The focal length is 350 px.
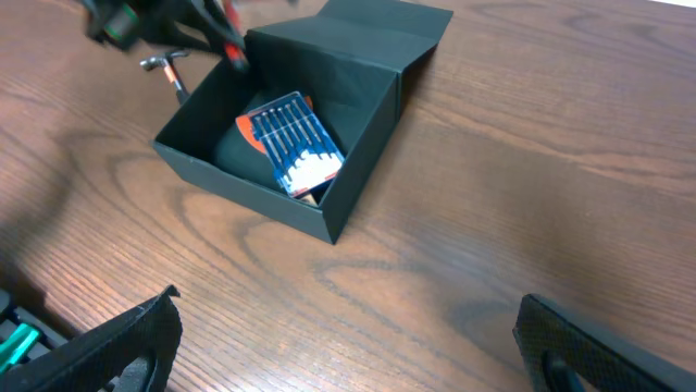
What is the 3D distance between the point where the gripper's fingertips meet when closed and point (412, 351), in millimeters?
246

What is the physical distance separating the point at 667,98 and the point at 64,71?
2.760 ft

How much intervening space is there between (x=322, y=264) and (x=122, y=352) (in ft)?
0.946

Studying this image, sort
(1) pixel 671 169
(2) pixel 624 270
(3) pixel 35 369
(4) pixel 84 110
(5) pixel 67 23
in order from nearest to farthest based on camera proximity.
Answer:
(3) pixel 35 369, (2) pixel 624 270, (1) pixel 671 169, (4) pixel 84 110, (5) pixel 67 23

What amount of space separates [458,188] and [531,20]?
12.78 inches

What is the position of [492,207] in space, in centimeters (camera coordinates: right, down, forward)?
(15.6, 1.4, 37.3)

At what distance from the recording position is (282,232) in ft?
1.237

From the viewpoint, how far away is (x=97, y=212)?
0.408 meters

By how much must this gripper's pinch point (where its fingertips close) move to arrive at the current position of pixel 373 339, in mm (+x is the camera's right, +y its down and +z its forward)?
(26, 96, 223)

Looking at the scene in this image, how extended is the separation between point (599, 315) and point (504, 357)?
0.318 ft

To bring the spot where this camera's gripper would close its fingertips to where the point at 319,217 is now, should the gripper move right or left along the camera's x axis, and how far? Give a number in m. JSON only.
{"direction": "left", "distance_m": 0.022}

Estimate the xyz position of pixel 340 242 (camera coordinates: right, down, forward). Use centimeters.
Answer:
(-0.4, 5.0, 36.7)

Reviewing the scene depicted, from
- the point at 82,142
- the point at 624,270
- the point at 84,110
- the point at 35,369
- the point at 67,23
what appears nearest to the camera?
the point at 35,369

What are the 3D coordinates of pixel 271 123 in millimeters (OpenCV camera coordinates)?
(-85, -82, 409)

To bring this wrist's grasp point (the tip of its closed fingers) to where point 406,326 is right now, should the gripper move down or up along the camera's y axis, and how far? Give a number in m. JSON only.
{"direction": "down", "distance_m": 0.085}

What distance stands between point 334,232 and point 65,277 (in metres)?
0.291

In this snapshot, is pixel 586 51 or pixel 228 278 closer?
pixel 228 278

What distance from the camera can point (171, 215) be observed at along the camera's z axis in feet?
1.308

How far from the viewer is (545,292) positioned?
1.068ft

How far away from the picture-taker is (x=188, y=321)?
0.338 meters

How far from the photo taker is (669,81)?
1.448ft

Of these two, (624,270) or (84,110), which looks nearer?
(624,270)

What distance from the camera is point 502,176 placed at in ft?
1.279

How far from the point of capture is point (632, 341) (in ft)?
0.984

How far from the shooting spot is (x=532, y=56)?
482 mm

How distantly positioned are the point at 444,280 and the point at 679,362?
195 millimetres

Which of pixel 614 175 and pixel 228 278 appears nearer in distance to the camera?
pixel 228 278
